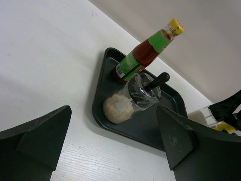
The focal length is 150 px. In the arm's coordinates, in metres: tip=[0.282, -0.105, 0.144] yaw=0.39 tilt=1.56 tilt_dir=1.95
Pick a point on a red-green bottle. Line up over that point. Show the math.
Red-green bottle: at (145, 56)
Where the gripper would land: (62, 144)
Error right in the image ~ 0.099 m
Error up in the image ~ 0.181 m
Image right, in the arm's axes = (cos(yaw), sin(yaw)) = (cos(0.39), sin(0.39)) = (0.925, 0.380)
Image up, in the arm's axes = (-sin(yaw), cos(yaw)) = (-0.380, 0.925)
Move = error right * image right + error up * image up = 0.099 * (0.925, 0.380) + 0.181 * (-0.380, 0.925) = (0.023, 0.205) m
Target = tip + move = (0.282, -0.105) + (0.023, 0.205) = (0.305, 0.100) m
Length of the move = sqrt(0.023**2 + 0.205**2) = 0.206 m
Lined up to begin with (within 0.02 m)? 0.206 >= 0.02, so no
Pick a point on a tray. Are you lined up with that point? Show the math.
Tray: at (150, 128)
Where the gripper would land: (62, 144)
Error right in the image ~ 0.215 m
Error up in the image ~ 0.084 m
Image right, in the arm's axes = (cos(yaw), sin(yaw)) = (cos(0.39), sin(0.39)) = (0.925, 0.380)
Image up, in the arm's axes = (-sin(yaw), cos(yaw)) = (-0.380, 0.925)
Move = error right * image right + error up * image up = 0.215 * (0.925, 0.380) + 0.084 * (-0.380, 0.925) = (0.167, 0.159) m
Target = tip + move = (0.282, -0.105) + (0.167, 0.159) = (0.449, 0.054) m
Length of the move = sqrt(0.167**2 + 0.159**2) = 0.231 m
Lined up (within 0.02 m)? 0.231 >= 0.02, so no
